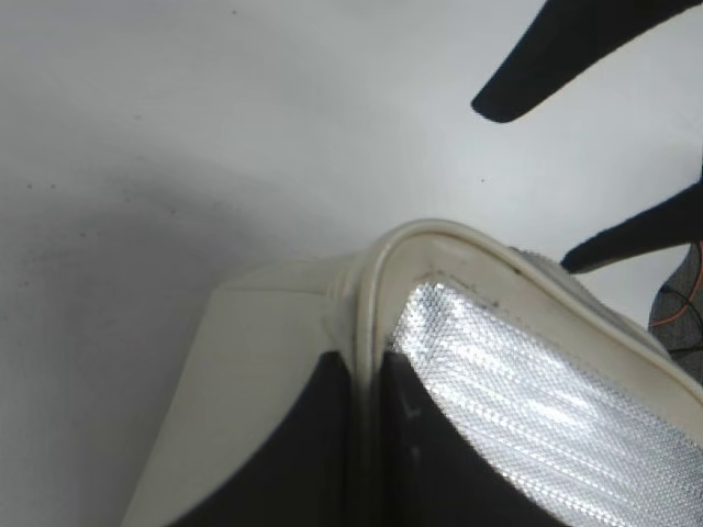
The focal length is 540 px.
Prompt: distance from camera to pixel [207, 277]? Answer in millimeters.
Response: 257mm

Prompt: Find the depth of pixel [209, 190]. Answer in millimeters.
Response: 264mm

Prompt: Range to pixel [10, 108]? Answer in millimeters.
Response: 242mm

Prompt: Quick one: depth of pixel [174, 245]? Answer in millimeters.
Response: 255mm

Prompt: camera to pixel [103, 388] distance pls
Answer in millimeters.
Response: 236mm

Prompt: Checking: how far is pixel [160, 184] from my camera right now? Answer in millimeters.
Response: 258mm

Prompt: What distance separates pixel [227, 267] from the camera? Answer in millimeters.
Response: 261mm

